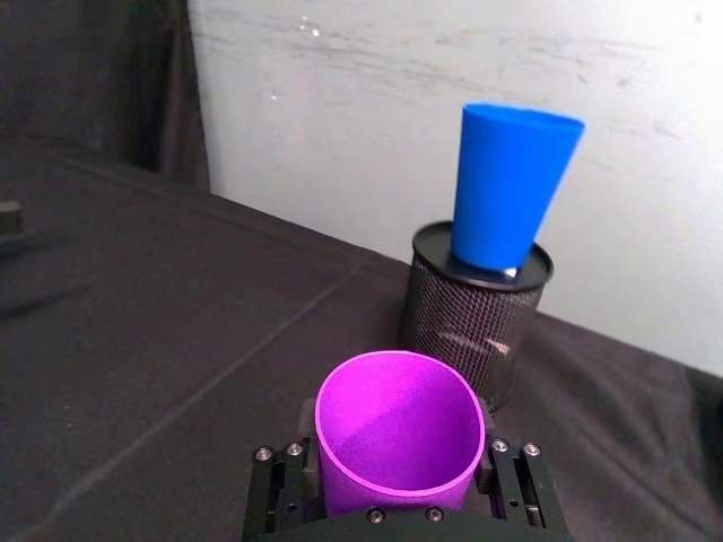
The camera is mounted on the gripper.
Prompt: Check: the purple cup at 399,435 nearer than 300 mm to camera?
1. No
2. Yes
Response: 2

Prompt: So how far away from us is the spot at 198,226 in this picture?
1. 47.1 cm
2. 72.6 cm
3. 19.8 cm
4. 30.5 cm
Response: 1

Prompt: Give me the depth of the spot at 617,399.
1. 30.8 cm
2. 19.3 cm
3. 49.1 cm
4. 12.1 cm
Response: 1

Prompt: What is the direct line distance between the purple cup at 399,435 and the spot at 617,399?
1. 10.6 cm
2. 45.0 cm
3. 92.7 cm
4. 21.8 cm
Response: 4

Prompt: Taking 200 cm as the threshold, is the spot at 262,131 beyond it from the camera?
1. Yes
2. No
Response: 2

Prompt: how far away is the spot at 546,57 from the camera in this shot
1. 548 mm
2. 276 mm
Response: 1

